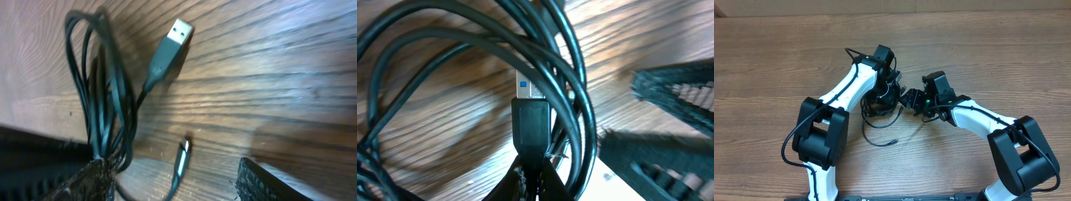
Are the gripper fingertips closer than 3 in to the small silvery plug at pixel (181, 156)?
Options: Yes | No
Yes
